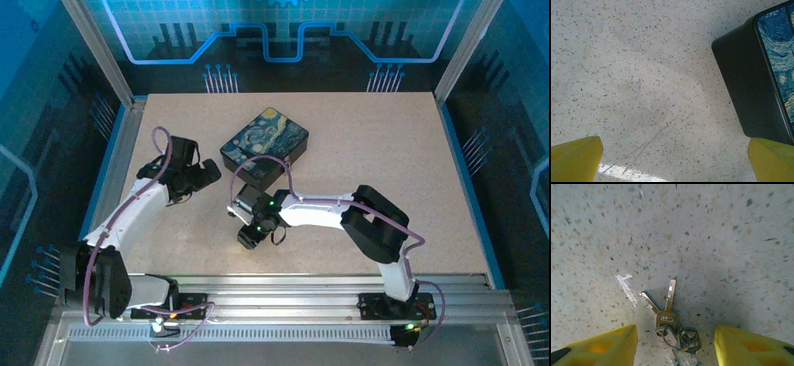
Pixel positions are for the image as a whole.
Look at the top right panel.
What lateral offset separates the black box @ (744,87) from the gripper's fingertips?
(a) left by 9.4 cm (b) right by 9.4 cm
b
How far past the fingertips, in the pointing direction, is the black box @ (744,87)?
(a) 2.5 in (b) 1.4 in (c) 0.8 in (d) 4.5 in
d
